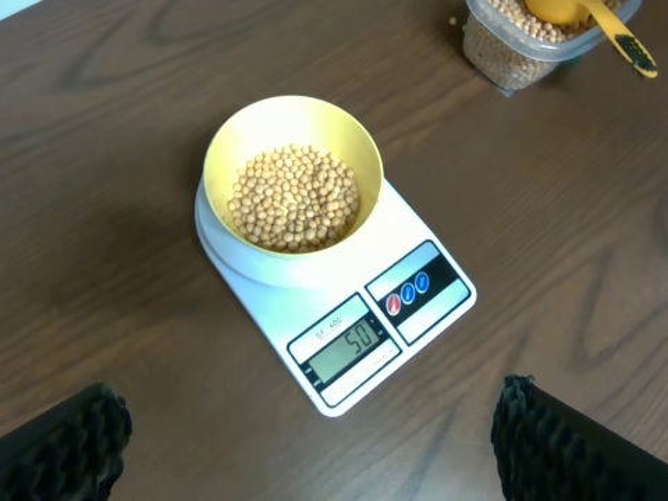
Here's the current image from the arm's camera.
Question: what depth is pixel 312,144 at
Answer: 34.8 centimetres

Question: Depth reading at the white scale @ 338,329?
Answer: 33.2 centimetres

Question: Tell me how far it is between pixel 457,345 and the white scale @ 338,329.
Answer: 9.7 centimetres

Question: How far into the scene is pixel 412,316, counting from the camera?
Answer: 34.7 centimetres

Question: Pixel 341,308 and pixel 412,316: distance?
Answer: 5.6 centimetres

Question: Identify whichever of pixel 550,84 and pixel 18,208 lies farther from the camera.
Answer: pixel 550,84

Question: Now find how far pixel 56,149 is from pixel 550,84.
Answer: 47.0 centimetres

